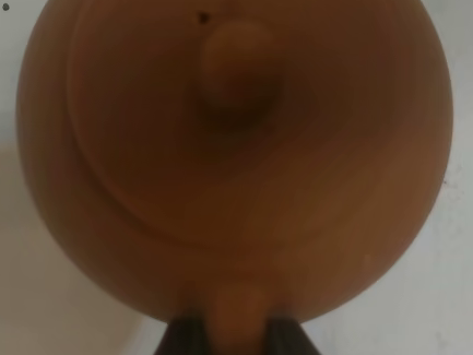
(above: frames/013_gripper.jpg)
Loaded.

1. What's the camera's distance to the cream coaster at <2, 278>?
283 mm
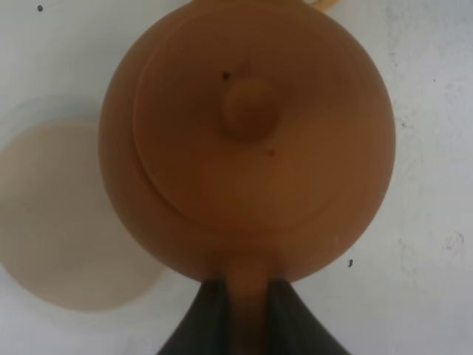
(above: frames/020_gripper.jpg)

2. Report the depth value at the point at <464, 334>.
250 mm
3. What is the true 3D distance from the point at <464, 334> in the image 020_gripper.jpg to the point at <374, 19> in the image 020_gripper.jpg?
177 mm
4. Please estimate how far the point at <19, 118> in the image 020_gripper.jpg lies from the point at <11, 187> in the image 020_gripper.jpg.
38 mm
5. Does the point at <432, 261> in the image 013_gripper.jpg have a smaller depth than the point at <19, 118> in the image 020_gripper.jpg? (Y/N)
N
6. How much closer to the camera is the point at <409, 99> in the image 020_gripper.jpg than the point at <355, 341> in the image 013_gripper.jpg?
57 mm
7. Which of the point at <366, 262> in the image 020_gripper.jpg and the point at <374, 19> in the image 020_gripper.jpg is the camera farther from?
The point at <366, 262> in the image 020_gripper.jpg
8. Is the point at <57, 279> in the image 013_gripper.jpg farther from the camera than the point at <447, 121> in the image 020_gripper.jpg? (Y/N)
Y
